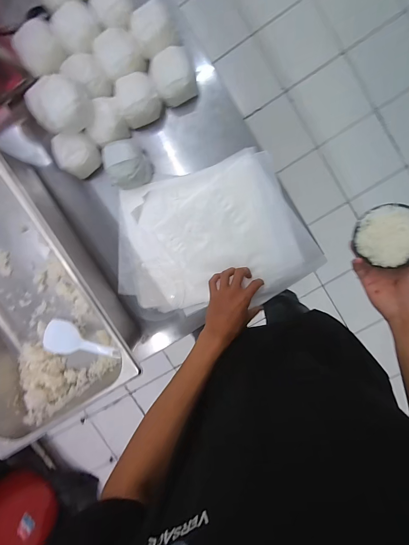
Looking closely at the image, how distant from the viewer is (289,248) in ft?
1.810

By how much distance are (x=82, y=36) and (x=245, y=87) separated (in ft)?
3.774

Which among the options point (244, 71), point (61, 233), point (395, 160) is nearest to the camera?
point (61, 233)

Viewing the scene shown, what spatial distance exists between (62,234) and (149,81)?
1.090ft

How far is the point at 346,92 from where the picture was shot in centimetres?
129.6

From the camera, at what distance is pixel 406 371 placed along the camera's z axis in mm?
380

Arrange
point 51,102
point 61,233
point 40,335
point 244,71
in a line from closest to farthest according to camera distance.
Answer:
point 51,102 < point 61,233 < point 40,335 < point 244,71

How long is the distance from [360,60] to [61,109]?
150.0 centimetres

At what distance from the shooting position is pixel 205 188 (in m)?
0.539

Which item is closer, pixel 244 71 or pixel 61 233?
pixel 61 233

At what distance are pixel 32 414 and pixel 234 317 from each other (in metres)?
0.446

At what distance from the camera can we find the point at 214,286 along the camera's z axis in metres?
0.542

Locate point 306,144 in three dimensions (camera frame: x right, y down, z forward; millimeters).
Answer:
(482, -602, 1292)

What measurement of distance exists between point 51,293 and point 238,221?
0.436 m

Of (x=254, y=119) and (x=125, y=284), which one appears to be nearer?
(x=125, y=284)

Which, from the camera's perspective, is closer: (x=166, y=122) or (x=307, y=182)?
(x=166, y=122)

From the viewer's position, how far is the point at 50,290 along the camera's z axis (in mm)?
605

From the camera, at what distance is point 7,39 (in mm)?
497

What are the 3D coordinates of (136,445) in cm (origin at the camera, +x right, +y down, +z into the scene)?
(-9.3, 23.6, 37.5)

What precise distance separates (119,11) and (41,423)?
77.0 cm

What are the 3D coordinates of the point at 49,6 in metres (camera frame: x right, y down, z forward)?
(-0.280, -0.481, 0.497)

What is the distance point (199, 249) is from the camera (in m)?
0.566

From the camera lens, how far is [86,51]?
1.661 feet
